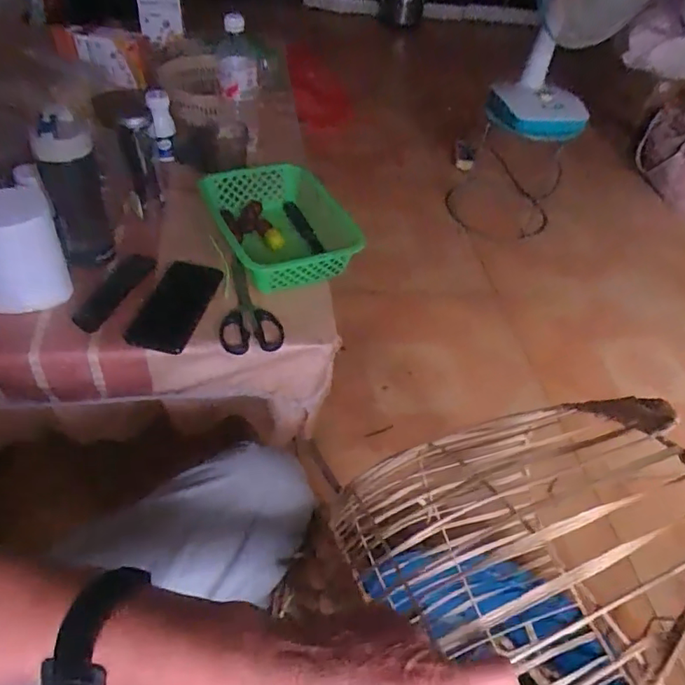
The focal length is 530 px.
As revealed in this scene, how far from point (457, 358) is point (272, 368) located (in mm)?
779

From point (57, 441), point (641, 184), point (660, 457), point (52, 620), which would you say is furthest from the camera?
point (641, 184)

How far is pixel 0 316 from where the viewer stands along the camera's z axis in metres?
0.634

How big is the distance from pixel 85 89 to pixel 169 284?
658mm

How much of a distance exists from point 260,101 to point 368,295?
1.790 feet

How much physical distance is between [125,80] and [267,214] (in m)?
0.531

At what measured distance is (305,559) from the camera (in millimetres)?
447

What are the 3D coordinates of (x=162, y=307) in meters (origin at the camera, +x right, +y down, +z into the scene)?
(-0.232, -0.045, 0.670)

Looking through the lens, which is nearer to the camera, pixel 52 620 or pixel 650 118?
pixel 52 620

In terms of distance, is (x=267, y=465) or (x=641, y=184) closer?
(x=267, y=465)

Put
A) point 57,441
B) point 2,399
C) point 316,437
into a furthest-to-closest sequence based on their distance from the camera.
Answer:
1. point 316,437
2. point 57,441
3. point 2,399

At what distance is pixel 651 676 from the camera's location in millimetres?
316

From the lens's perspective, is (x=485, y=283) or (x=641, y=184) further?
(x=641, y=184)

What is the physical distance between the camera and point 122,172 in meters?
0.780

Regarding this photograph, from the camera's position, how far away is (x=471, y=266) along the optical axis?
156.6cm

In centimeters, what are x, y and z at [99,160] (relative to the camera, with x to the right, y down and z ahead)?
(-36.1, -27.0, 77.5)

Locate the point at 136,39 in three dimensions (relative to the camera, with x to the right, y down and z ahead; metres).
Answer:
(-0.414, -0.606, 1.057)

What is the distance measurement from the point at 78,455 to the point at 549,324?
1.164m

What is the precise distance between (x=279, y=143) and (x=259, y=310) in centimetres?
76.8

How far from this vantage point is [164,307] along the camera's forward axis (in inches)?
26.41

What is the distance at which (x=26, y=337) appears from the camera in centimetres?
62.5

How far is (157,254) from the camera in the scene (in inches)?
29.64

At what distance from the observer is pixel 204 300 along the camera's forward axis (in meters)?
0.687
